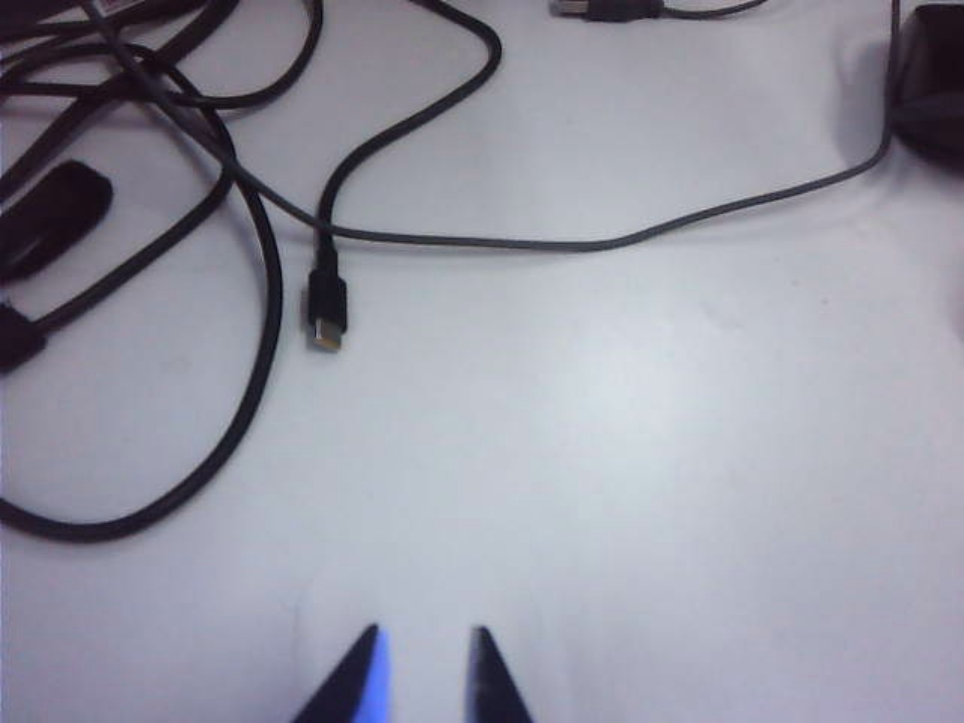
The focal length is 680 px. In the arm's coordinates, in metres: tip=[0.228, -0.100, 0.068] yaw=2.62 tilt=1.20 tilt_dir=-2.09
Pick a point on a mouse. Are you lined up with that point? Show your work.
Mouse: at (928, 94)
Spot straight below the gripper: below the picture
Offset right in the picture ≈ 0.151 m
Offset up in the picture ≈ 0.187 m
Picture right, in the arm's axes = (cos(yaw), sin(yaw)) = (cos(2.62), sin(2.62)) = (-0.867, 0.498)
Picture up, in the arm's axes = (-sin(yaw), cos(yaw)) = (-0.498, -0.867)
Move = offset right × picture right + offset up × picture up = 0.151 × (-0.867, 0.498) + 0.187 × (-0.498, -0.867) = (-0.224, -0.087) m
New position = tip + move = (0.228, -0.100) + (-0.224, -0.087) = (0.004, -0.187) m
Length of the move = √((-0.224)² + (-0.087)²) = 0.240 m
Lined up (within 0.02 m)? 0.240 ≥ 0.02, so no
